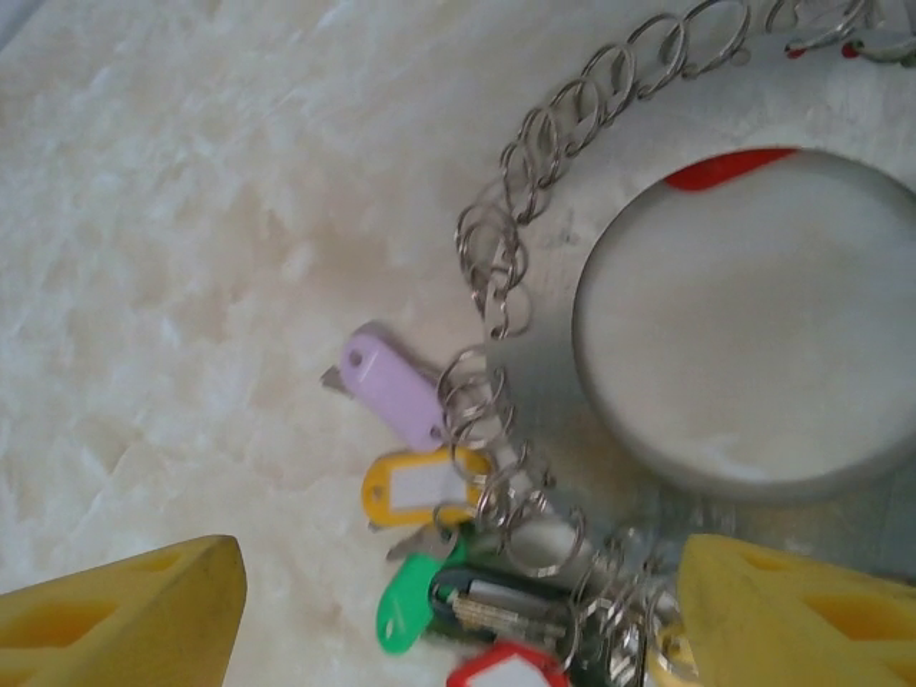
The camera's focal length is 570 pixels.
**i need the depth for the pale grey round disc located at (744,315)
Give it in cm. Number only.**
14.2

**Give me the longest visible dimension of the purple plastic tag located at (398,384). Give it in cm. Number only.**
4.7

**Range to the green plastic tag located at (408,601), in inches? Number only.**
6.9

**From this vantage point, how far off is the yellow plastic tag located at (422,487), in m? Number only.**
0.183

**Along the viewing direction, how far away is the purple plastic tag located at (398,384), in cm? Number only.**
18.8

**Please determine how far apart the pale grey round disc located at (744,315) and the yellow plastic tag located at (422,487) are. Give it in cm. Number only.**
10.8

